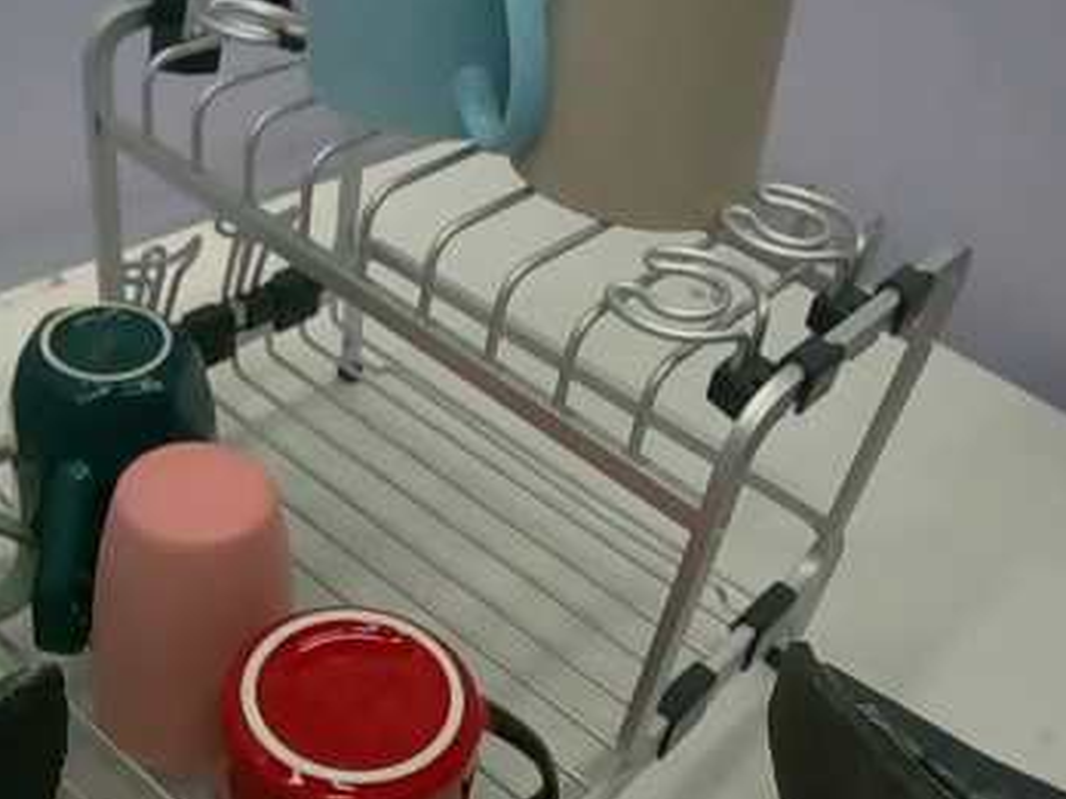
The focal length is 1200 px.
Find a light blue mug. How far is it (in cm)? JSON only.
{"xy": [431, 29], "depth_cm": 38.2}
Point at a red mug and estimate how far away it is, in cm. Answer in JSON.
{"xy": [354, 720], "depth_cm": 36.8}
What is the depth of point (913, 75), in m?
0.82
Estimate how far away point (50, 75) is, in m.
0.70
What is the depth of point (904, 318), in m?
0.38
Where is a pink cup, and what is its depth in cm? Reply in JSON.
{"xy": [198, 545], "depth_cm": 38.3}
